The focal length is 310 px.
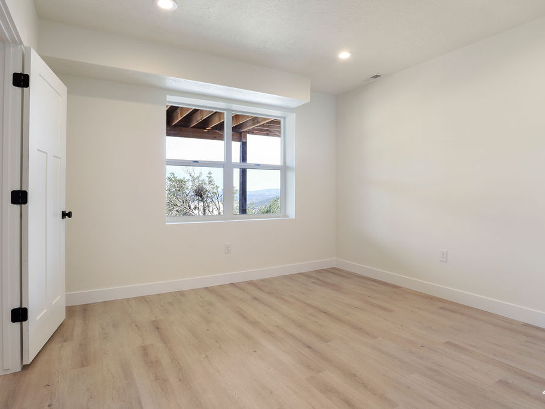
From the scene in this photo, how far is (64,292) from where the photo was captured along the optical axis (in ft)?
8.29

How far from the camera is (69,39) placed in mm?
2577

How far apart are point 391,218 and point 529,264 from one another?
1419 mm

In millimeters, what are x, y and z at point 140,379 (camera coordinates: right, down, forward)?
(-775, 1027, 1784)

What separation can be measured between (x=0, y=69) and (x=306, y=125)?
3.39 m

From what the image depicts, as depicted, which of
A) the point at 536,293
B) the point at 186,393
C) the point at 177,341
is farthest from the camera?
the point at 536,293

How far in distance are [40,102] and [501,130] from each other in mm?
3718

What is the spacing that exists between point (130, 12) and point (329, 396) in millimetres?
3047

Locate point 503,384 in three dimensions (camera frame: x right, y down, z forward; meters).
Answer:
(1.32, 1.03, 1.82)

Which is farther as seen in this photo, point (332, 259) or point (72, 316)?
point (332, 259)

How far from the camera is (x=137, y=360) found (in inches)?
78.5

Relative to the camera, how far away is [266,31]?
9.07 feet

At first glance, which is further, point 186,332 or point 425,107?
point 425,107

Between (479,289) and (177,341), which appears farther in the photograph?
(479,289)

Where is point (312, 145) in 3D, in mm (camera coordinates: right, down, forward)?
(571, -843, 4473)

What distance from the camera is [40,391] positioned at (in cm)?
164

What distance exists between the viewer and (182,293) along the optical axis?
3376 millimetres

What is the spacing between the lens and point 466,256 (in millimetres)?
3142

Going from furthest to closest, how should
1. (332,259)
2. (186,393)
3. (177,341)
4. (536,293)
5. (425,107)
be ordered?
(332,259) > (425,107) > (536,293) > (177,341) > (186,393)

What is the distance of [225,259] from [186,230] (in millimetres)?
615

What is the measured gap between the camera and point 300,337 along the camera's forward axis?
2.37 m

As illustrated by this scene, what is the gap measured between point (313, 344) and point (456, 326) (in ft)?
4.17

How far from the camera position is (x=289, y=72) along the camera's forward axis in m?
3.71
